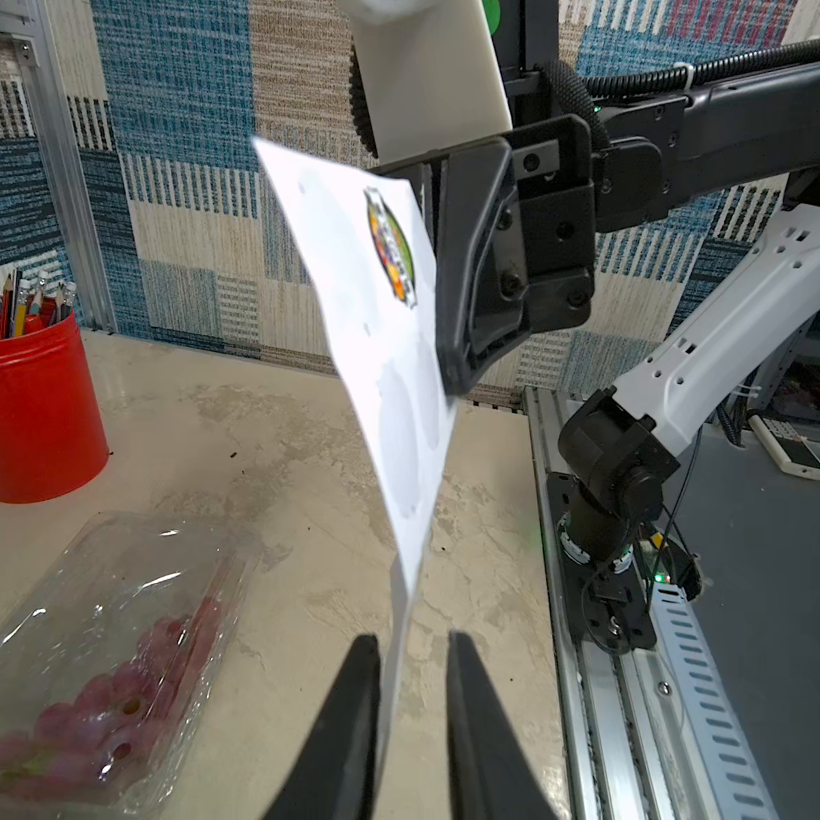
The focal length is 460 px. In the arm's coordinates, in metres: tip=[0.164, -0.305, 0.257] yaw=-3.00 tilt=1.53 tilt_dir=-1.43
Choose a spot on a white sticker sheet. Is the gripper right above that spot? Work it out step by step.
White sticker sheet: at (350, 212)
Where the gripper would land: (417, 656)
Gap right in the picture ≈ -0.017 m
Gap up in the picture ≈ 0.023 m
Picture right, in the arm's axes = (cos(yaw), sin(yaw)) = (cos(-3.00), sin(-3.00)) = (-0.990, -0.141)
Picture up, in the arm's axes = (-sin(yaw), cos(yaw)) = (0.141, -0.990)
Move = gap right × picture right + gap up × picture up = -0.017 × (-0.990, -0.141) + 0.023 × (0.141, -0.990) = (0.020, -0.020) m
New position = tip + move = (0.164, -0.305) + (0.020, -0.020) = (0.184, -0.325) m
Distance to move = √(0.020² + (-0.020)²) = 0.028 m
Lined up (within 0.02 m)? 0.028 ≥ 0.02, so no
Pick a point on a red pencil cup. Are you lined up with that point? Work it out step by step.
Red pencil cup: at (12, 388)
Where the gripper would land: (417, 656)
Gap right in the picture ≈ -0.329 m
Gap up in the picture ≈ 0.277 m
Picture right, in the arm's axes = (cos(yaw), sin(yaw)) = (cos(-3.00), sin(-3.00)) = (-0.990, -0.141)
Picture up, in the arm's axes = (-sin(yaw), cos(yaw)) = (0.141, -0.990)
Move = gap right × picture right + gap up × picture up = -0.329 × (-0.990, -0.141) + 0.277 × (0.141, -0.990) = (0.365, -0.228) m
New position = tip + move = (0.164, -0.305) + (0.365, -0.228) = (0.529, -0.533) m
Distance to move = √(0.365² + (-0.228)²) = 0.430 m
Lined up (within 0.02 m)? 0.430 ≥ 0.02, so no
